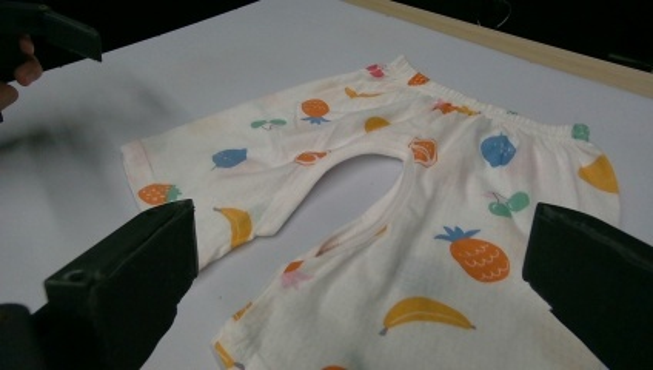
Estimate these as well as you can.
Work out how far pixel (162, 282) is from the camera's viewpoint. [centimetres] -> 7.0 centimeters
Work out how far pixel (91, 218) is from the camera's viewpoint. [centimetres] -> 24.1 centimeters
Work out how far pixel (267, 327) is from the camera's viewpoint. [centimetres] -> 17.5 centimeters
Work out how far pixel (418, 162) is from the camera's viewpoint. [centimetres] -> 23.5 centimeters
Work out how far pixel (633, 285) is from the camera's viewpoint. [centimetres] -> 6.1 centimeters
